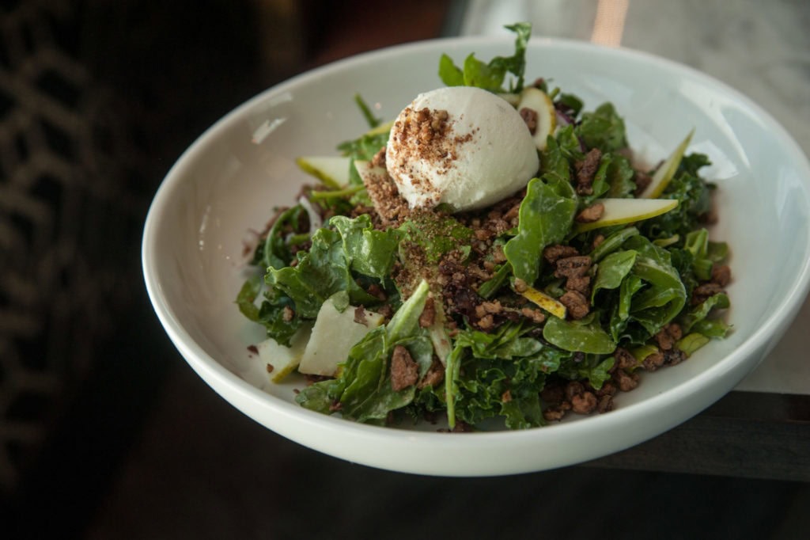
1. I need the actual distance from the shredded greens at [500, 282] to the pear slice at [627, 211], not the on-screen one.
(A) 55 millimeters (B) 103 millimeters (C) 194 millimeters
A
2. The green leafy green at [373, 367] — depth?
(A) 772 millimeters (B) 366 millimeters
B
3. The point at [215, 216] vs the pear slice at [627, 211], which is nearer the lens?
(A) the point at [215, 216] (B) the pear slice at [627, 211]
B
4. What distance is the scoop of ice cream at [460, 149] from the camera at?
(A) 700 millimeters (B) 400 millimeters (C) 1224 millimeters
B
5. depth from camera for the shredded greens
(A) 233 millimeters (B) 380 millimeters
B
